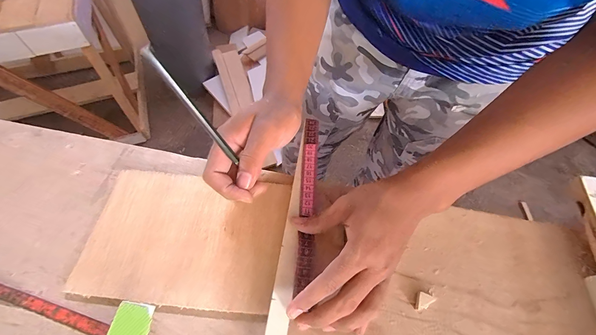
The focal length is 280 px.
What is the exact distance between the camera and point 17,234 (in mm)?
306

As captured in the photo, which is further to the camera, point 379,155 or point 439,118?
point 379,155

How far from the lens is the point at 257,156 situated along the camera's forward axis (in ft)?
0.866

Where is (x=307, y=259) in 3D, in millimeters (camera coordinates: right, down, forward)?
(10, 95, 284)

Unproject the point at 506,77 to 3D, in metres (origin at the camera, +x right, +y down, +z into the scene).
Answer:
(0.303, -0.131, 0.400)

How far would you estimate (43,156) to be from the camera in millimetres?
362

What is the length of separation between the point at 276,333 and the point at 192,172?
0.696ft

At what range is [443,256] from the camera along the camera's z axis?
1.030 ft

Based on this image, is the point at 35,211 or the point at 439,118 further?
the point at 439,118

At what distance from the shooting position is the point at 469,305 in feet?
0.945

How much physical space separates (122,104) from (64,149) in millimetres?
1056

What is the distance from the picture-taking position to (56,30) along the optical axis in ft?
2.595

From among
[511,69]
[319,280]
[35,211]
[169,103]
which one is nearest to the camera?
[319,280]

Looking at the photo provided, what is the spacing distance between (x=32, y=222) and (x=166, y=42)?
1.172m

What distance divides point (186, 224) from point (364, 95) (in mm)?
393

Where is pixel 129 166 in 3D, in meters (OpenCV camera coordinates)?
(-0.219, -0.001, 0.358)

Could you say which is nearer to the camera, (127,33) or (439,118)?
(439,118)

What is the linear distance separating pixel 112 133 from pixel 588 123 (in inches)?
58.53

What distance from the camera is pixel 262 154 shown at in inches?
10.43

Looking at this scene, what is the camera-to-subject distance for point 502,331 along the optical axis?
10.89 inches

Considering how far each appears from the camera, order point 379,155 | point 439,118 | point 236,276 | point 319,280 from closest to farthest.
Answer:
point 319,280 → point 236,276 → point 439,118 → point 379,155

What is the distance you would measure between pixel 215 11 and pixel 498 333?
189.1cm

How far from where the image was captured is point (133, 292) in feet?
0.907
